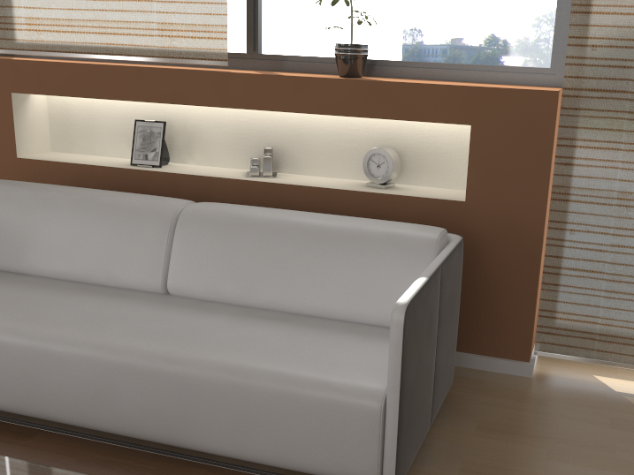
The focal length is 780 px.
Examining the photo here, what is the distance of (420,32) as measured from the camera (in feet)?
11.5

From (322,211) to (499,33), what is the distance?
1.09 m

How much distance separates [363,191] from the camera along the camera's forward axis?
11.1 feet

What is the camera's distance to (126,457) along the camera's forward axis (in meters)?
2.62

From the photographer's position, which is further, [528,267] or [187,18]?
[187,18]

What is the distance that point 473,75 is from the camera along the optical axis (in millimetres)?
3416

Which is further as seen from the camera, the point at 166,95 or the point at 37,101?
the point at 37,101

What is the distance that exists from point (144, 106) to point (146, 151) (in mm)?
269

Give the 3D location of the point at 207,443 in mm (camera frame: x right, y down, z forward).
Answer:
(-347, 656, 2492)

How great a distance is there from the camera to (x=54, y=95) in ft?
12.6

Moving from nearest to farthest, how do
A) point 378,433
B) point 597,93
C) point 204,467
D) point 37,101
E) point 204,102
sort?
point 378,433 < point 204,467 < point 597,93 < point 204,102 < point 37,101

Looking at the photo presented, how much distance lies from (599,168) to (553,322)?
2.25 ft

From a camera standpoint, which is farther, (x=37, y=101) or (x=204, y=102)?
(x=37, y=101)

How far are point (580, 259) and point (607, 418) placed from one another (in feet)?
2.19

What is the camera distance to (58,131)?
4182 millimetres

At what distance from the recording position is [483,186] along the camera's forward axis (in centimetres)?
320

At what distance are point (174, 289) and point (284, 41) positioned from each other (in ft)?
4.45

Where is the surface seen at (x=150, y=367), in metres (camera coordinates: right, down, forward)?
(-0.52, 0.41, 2.50)

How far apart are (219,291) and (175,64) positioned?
1.43 meters

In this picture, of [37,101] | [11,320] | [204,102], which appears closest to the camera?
[11,320]

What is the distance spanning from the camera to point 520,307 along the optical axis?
10.7ft

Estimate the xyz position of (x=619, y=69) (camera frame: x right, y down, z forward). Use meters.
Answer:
(1.17, -0.65, 2.99)

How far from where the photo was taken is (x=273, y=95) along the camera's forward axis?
3.44m
